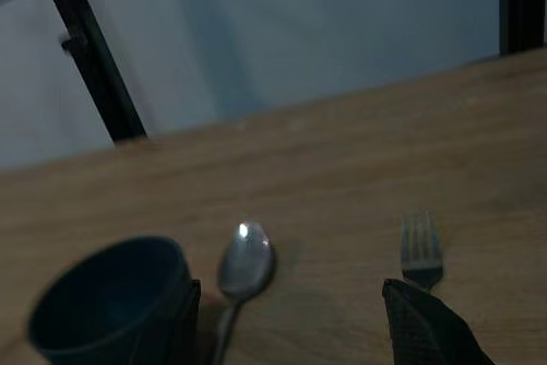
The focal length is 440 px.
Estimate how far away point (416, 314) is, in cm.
8.8
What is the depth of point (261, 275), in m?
0.289
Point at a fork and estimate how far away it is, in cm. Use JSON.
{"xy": [420, 250], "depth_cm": 26.8}
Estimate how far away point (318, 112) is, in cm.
55.0
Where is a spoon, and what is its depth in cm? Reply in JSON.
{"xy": [248, 263], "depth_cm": 29.6}
